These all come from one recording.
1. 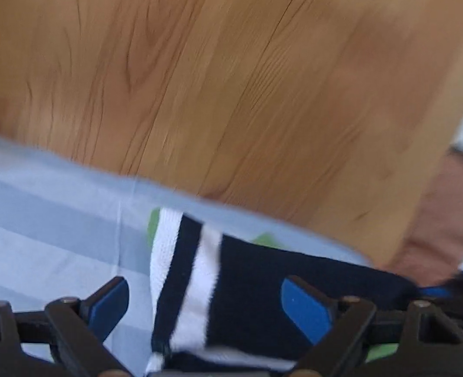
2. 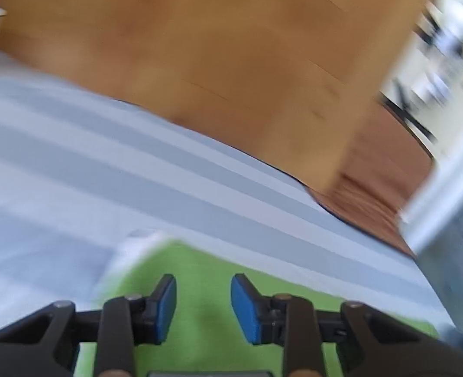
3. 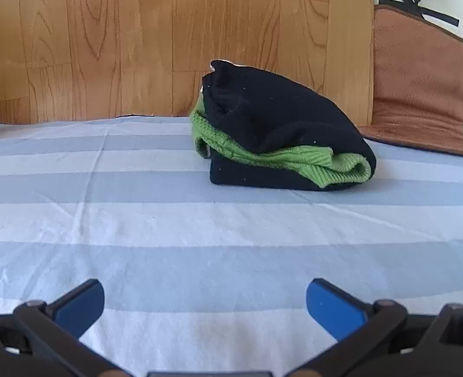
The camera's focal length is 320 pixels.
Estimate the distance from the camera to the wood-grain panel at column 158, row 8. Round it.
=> The depth of the wood-grain panel at column 158, row 8 is 46 cm.
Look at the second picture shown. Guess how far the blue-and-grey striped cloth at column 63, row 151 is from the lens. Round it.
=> From where the picture was taken, the blue-and-grey striped cloth at column 63, row 151 is about 31 cm away.
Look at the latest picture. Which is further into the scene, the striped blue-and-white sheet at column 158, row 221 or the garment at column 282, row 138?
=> Ranking the striped blue-and-white sheet at column 158, row 221 and the garment at column 282, row 138 by depth, the farther comes out as the garment.
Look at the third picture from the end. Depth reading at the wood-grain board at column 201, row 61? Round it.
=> The range from the camera to the wood-grain board at column 201, row 61 is 35 cm.
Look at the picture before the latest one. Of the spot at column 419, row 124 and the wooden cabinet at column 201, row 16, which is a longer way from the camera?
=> Between the spot at column 419, row 124 and the wooden cabinet at column 201, row 16, the one lying at greater depth is the spot at column 419, row 124.
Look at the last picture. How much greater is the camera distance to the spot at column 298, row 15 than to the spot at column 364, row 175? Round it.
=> Measured from the camera, the spot at column 298, row 15 sits behind the spot at column 364, row 175 by 17 cm.
